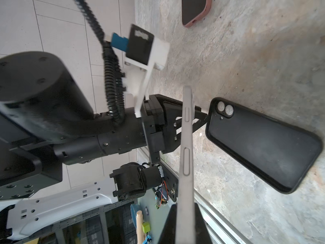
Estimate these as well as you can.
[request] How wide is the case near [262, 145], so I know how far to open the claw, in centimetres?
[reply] Roughly 7.5cm.
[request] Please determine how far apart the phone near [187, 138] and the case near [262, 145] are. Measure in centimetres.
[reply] About 14.3cm apart.
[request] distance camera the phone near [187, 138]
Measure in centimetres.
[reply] Its depth is about 8.8cm.
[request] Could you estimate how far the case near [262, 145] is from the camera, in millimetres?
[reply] Approximately 185mm.
